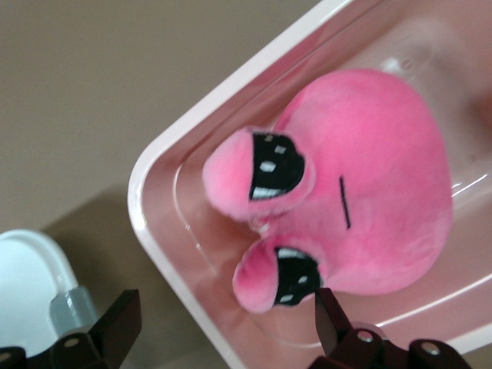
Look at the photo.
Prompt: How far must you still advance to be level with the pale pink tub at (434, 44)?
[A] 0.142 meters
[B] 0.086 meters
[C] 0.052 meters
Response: [A] 0.142 meters

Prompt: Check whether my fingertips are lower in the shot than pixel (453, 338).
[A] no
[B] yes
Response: [A] no

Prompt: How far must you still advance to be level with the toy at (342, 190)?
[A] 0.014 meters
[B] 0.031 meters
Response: [B] 0.031 meters

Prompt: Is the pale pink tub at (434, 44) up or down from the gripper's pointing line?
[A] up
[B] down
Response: [A] up

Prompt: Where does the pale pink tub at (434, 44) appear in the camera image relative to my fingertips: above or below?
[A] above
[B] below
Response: [A] above

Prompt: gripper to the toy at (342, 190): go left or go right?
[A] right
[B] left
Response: [A] right

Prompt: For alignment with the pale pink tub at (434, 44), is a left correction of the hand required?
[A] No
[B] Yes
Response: [A] No

